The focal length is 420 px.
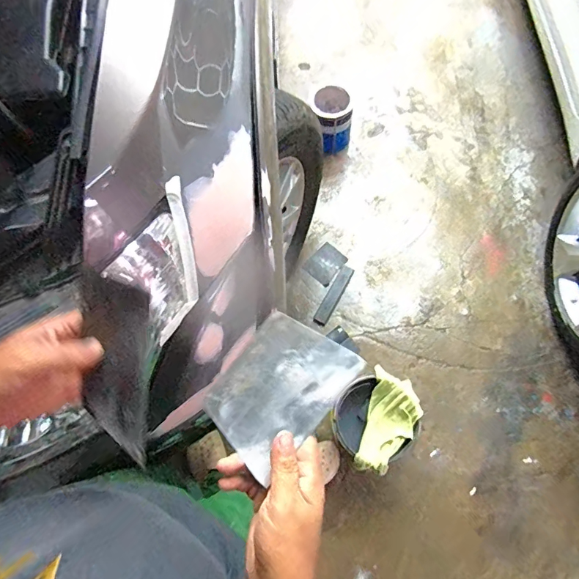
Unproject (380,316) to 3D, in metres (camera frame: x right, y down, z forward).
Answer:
(0.325, 0.095, 1.501)

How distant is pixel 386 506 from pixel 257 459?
1136mm

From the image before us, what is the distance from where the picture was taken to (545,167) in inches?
66.93

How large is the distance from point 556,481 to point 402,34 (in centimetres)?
193.2

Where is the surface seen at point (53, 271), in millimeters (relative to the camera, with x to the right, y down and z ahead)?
(-283, -22, 505)

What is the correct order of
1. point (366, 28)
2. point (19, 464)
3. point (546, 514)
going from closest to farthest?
point (19, 464) → point (546, 514) → point (366, 28)

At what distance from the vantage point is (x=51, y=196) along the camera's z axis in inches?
19.58

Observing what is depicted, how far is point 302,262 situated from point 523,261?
81.4cm

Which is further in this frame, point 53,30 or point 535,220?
point 535,220

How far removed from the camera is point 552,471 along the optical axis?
1313mm

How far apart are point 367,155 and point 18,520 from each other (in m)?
1.658

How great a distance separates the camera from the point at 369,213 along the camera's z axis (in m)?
1.655

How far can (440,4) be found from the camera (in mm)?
2004

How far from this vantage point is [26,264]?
499mm

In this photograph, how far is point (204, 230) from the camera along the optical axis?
58.9 centimetres

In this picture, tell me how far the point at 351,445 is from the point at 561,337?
904 mm

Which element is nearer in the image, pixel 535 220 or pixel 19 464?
pixel 19 464

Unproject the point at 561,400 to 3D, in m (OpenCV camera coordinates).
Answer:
(0.905, 0.370, 1.405)

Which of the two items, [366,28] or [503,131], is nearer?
[503,131]

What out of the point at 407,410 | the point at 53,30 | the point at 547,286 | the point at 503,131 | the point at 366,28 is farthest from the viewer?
the point at 366,28

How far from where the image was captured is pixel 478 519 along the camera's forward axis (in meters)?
1.289

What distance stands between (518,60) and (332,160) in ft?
3.357

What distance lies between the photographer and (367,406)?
1.185 meters
